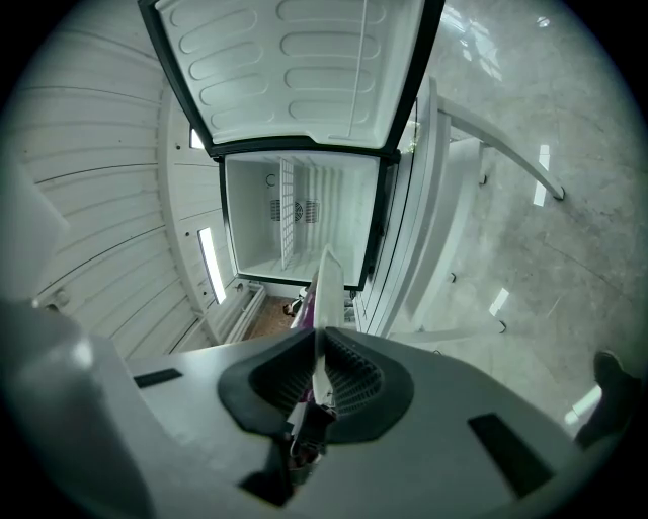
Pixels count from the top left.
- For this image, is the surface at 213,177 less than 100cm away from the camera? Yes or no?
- no
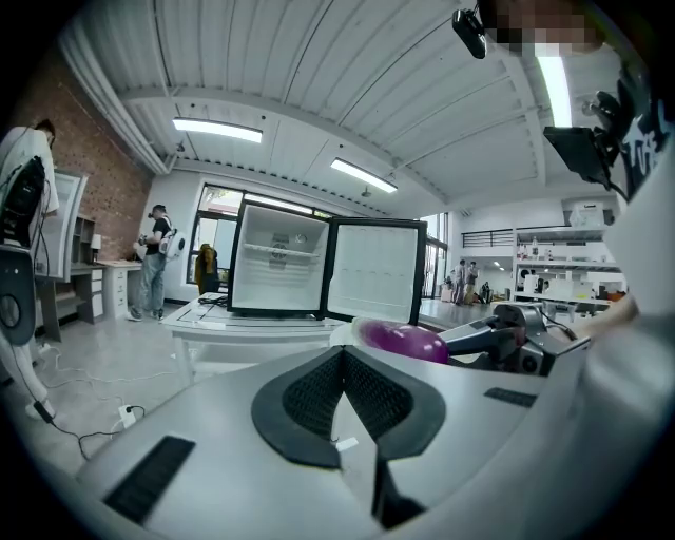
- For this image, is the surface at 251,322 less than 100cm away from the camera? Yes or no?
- yes
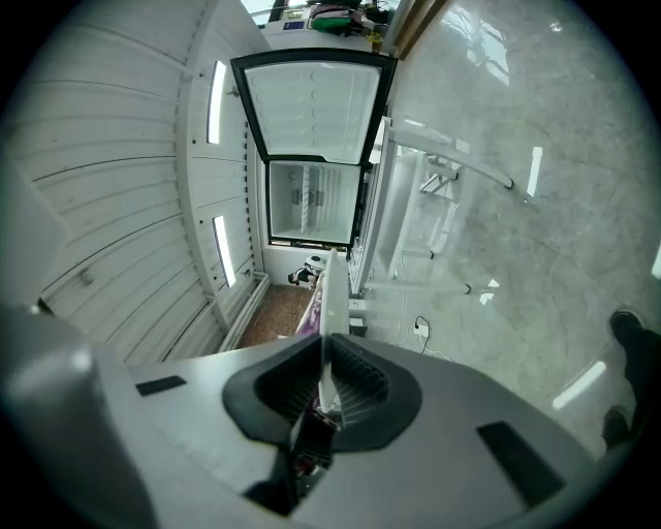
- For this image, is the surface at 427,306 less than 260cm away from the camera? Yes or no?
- yes
